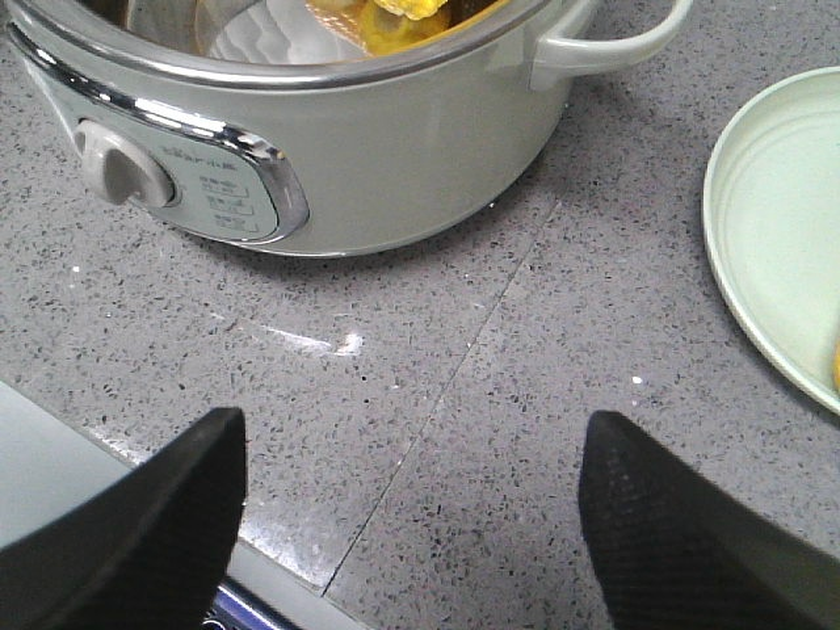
the white plate horizontal side vs hand - Right
gripper approach distance the white plate - 9.1 inches
